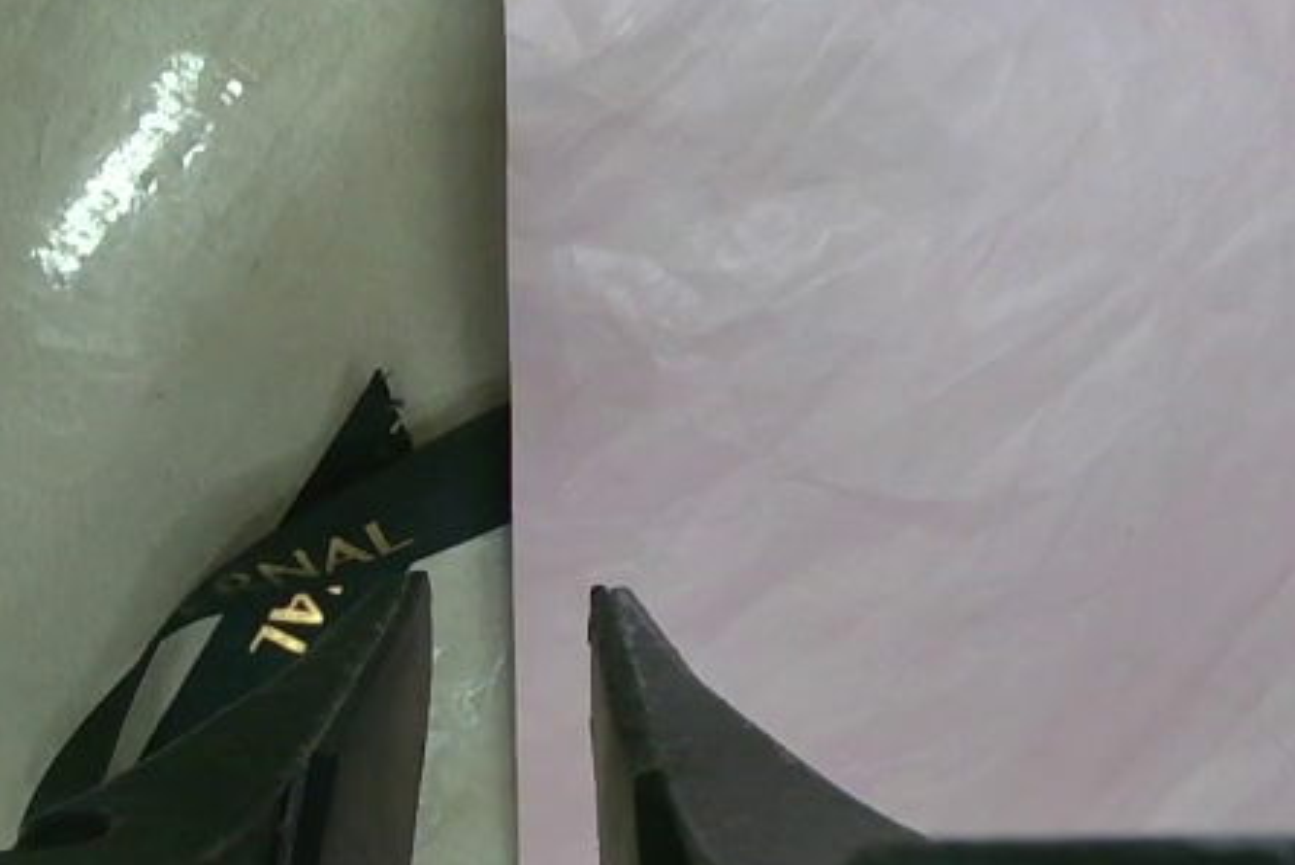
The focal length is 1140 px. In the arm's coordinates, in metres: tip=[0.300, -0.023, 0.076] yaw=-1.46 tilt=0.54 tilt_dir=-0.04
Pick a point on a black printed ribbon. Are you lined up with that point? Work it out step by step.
Black printed ribbon: at (388, 502)
Spot straight below the gripper: (492, 456)
Gap right in the picture ~ -0.018 m
Gap up in the picture ~ -0.007 m
Picture right, in the arm's axes = (cos(yaw), sin(yaw)) = (cos(-1.46), sin(-1.46)) = (0.111, -0.994)
Picture up, in the arm's axes = (-sin(yaw), cos(yaw)) = (0.994, 0.111)
Move = gap right * picture right + gap up * picture up = -0.018 * (0.111, -0.994) + (-0.007) * (0.994, 0.111) = (-0.009, 0.017) m
New position = tip + move = (0.300, -0.023) + (-0.009, 0.017) = (0.291, -0.006) m
Distance to move = sqrt((-0.009)**2 + 0.017**2) = 0.019 m
Lined up (within 0.02 m)? 0.019 < 0.02, so yes
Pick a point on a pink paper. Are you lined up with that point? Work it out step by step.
Pink paper: at (996, 74)
Spot straight below the gripper: (492, 456)
Gap right in the picture ~ 0.082 m
Gap up in the picture ~ 0.066 m
Picture right, in the arm's axes = (cos(yaw), sin(yaw)) = (cos(-1.46), sin(-1.46)) = (0.111, -0.994)
Picture up, in the arm's axes = (-sin(yaw), cos(yaw)) = (0.994, 0.111)
Move = gap right * picture right + gap up * picture up = 0.082 * (0.111, -0.994) + 0.066 * (0.994, 0.111) = (0.075, -0.074) m
New position = tip + move = (0.300, -0.023) + (0.075, -0.074) = (0.375, -0.097) m
Distance to move = sqrt(0.075**2 + (-0.074)**2) = 0.105 m
Lined up (within 0.02 m)? 0.105 >= 0.02, so no
